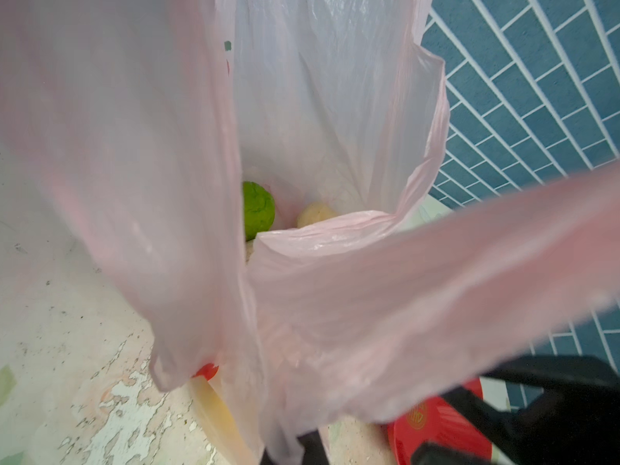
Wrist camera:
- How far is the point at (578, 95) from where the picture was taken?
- 54.1 cm
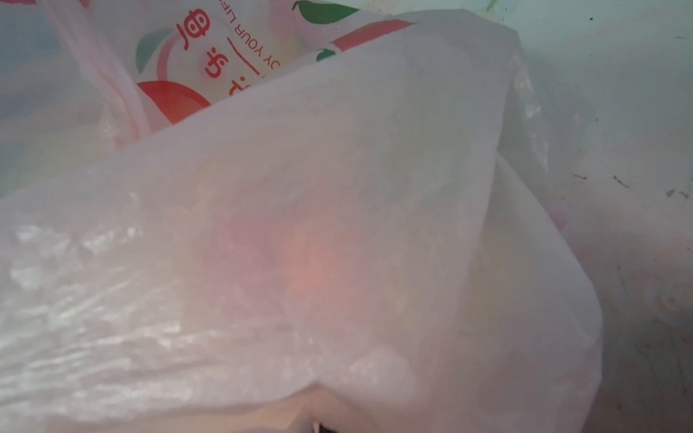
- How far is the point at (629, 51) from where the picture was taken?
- 25.2 cm
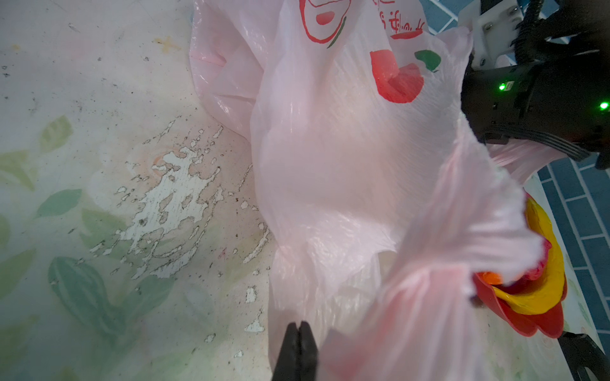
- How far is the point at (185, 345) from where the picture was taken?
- 16.0 cm
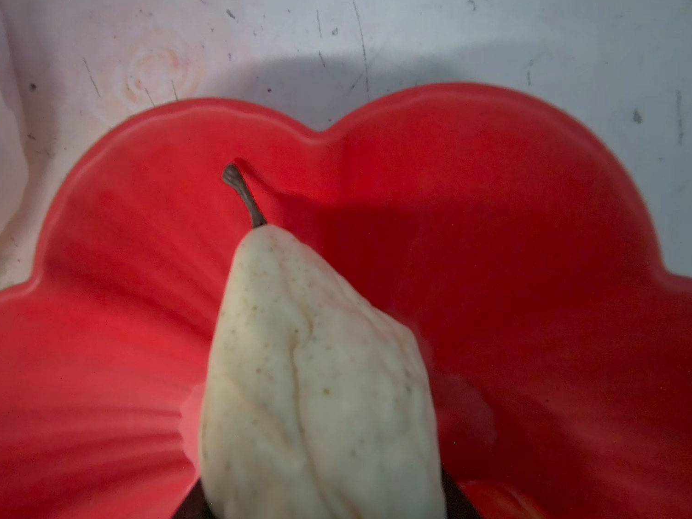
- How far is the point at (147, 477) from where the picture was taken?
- 11.4 cm
